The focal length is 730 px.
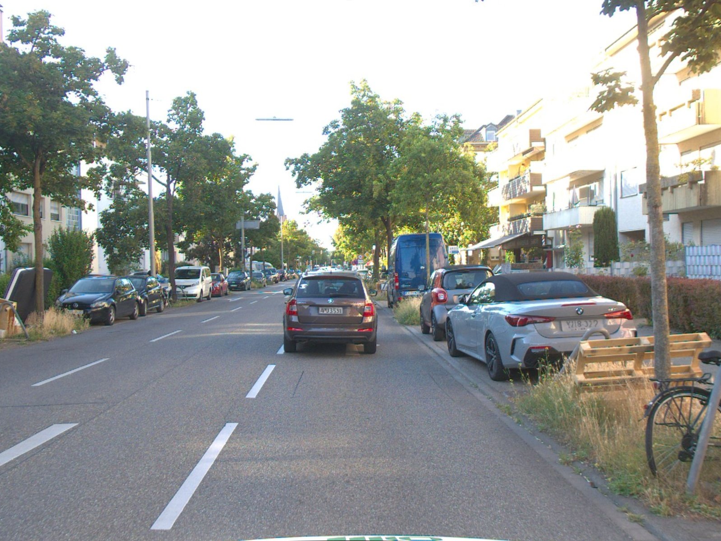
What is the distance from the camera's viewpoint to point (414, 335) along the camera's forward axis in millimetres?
17382

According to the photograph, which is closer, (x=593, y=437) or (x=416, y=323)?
(x=593, y=437)

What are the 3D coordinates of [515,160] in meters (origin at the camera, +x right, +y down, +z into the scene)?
(11.50, -7.78, 54.10)

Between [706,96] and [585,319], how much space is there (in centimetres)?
2038

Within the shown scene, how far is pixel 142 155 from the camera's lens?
32.5 meters

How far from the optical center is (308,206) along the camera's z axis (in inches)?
2033

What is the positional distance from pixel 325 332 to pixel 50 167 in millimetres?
13164

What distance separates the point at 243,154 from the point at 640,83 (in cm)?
4445

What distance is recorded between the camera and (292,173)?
127ft

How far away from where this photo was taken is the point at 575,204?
129 ft

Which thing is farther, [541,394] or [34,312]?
[34,312]

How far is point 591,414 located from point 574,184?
38.5 m

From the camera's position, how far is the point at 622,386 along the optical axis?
6.99 m

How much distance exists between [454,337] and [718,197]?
1765cm

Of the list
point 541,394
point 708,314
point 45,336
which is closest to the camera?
point 541,394

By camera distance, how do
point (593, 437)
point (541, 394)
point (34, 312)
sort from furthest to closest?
point (34, 312) > point (541, 394) > point (593, 437)

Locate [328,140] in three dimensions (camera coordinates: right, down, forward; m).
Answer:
(-1.83, -6.99, 41.06)

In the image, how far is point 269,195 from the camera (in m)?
65.5

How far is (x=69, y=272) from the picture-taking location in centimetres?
3035

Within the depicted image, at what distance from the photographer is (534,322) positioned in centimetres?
934

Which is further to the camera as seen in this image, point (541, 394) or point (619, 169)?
point (619, 169)

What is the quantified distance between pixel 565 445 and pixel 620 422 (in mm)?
543

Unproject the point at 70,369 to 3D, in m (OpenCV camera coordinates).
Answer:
(-4.77, 1.55, 11.86)
